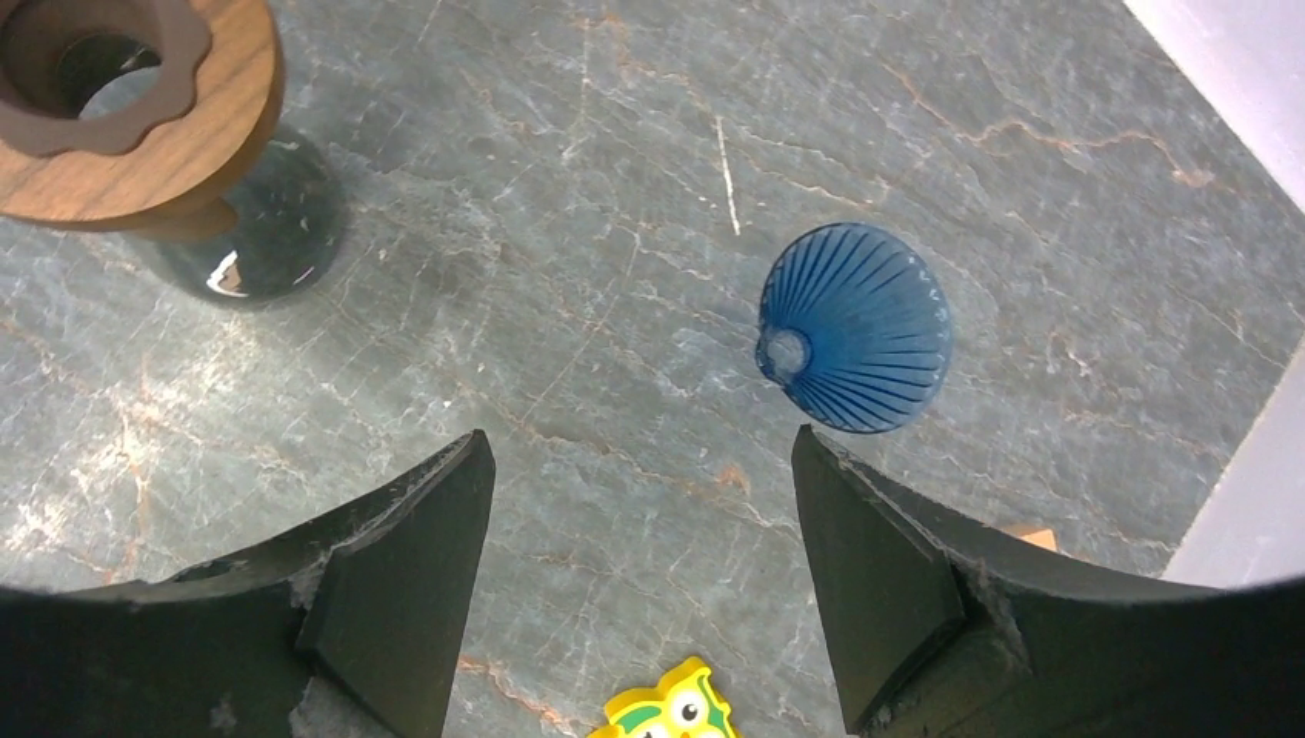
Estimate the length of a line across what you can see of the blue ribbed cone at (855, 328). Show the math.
Real span ≈ 9.3 cm
Opposite edges: (775, 264), (935, 392)
Span in the image = √((935 - 775)² + (392 - 264)²) = 205 px
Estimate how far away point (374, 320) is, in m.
0.32
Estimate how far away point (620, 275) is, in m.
0.35
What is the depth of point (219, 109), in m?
0.18
